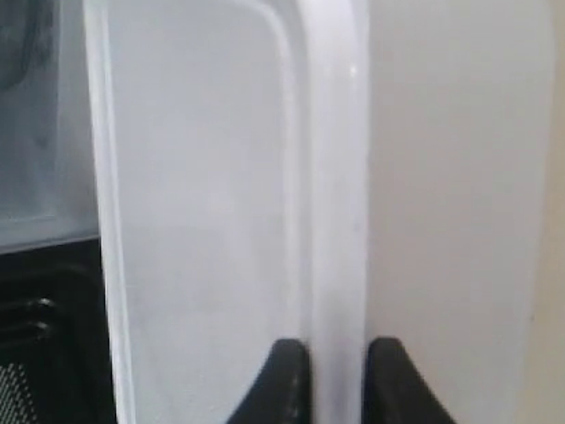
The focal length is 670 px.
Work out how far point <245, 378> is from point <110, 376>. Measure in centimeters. 17.2 cm
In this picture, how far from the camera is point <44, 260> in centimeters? 36.7 cm
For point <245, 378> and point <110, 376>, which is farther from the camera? point <110, 376>
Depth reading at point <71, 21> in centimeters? 30.7 cm
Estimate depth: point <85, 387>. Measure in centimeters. 32.5 cm
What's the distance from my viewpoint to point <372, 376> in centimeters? 10.1 cm
